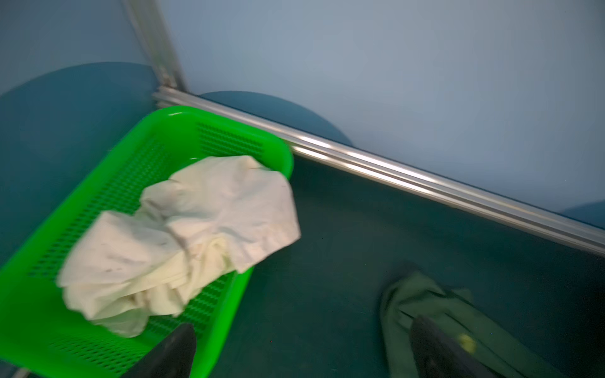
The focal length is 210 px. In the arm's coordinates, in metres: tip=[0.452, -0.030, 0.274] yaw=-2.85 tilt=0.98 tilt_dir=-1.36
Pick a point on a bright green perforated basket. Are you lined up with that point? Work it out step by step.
Bright green perforated basket: at (49, 340)
Going straight down, the gripper lands at: (274, 322)
Gap right in the image ≈ -0.255 m
Gap up in the image ≈ -0.016 m
Image right, in the arm's axes = (cos(yaw), sin(yaw)) = (cos(-2.85), sin(-2.85)) = (-0.958, -0.287)
Image up, in the arm's axes = (-sin(yaw), cos(yaw)) = (0.287, -0.958)
Move = gap right × image right + gap up × image up = -0.255 × (-0.958, -0.287) + (-0.016) × (0.287, -0.958) = (0.240, 0.089) m
Goal = tip + move = (0.452, -0.030) + (0.240, 0.089) = (0.692, 0.059) m
Length of the move = √(0.240² + 0.089²) = 0.256 m
Lined up (within 0.02 m)? 0.256 ≥ 0.02, so no
